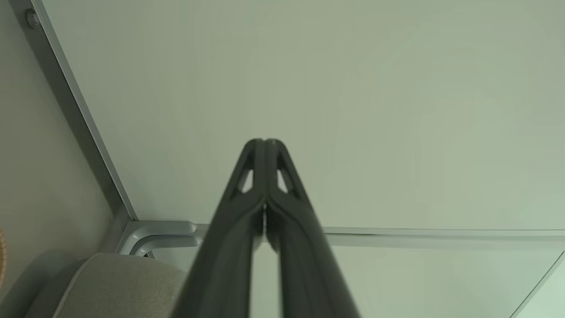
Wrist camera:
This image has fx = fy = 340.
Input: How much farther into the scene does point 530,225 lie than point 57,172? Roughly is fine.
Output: Approximately 0.16 m.
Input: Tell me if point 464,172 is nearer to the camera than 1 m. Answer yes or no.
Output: Yes.
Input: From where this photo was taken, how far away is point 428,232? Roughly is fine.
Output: Approximately 0.87 m.
